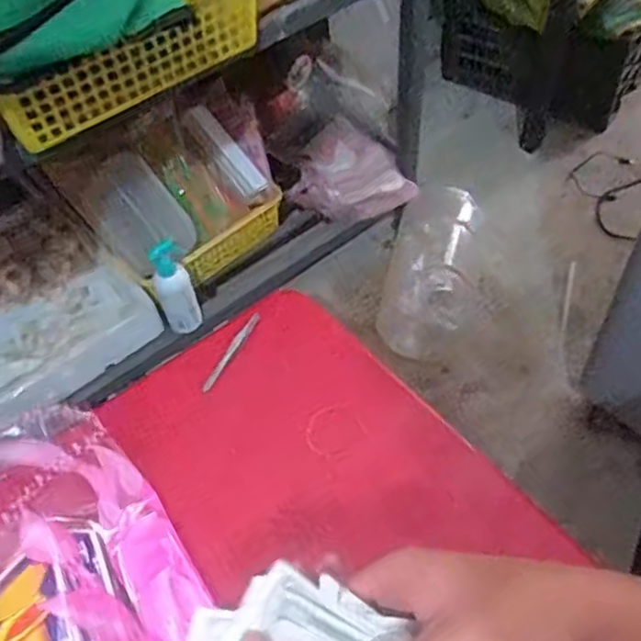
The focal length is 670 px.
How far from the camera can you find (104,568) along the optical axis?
449 millimetres

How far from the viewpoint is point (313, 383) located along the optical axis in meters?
0.558

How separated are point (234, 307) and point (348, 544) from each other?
0.799 meters

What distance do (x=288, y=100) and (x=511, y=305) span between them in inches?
22.36

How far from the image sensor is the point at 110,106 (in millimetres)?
697

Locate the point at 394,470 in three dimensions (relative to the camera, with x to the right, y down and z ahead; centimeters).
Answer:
(5.8, 11.7, 52.4)

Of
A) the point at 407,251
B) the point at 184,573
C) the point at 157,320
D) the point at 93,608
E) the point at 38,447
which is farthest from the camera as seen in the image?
the point at 407,251

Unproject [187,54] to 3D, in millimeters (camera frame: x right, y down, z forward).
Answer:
(-142, -285, 720)

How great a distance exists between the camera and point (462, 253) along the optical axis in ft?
3.958

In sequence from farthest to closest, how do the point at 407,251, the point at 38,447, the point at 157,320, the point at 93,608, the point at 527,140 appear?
the point at 527,140 > the point at 407,251 > the point at 157,320 > the point at 38,447 > the point at 93,608

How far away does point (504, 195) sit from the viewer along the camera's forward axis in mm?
1410

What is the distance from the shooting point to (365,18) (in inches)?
53.67

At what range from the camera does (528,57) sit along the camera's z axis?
1.399 meters

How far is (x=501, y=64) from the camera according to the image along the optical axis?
147.9 cm

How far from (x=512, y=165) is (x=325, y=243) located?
49.4cm

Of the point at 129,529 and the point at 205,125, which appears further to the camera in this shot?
the point at 205,125

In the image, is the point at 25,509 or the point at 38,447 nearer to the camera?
the point at 25,509

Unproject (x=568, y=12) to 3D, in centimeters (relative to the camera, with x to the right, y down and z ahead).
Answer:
(46.3, -57.4, 125.0)

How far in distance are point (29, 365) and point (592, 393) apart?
2.861 ft

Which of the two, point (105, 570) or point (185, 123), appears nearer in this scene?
point (105, 570)

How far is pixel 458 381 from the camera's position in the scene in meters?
1.127

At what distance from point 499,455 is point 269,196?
1.885 ft

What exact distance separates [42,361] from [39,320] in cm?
8.6
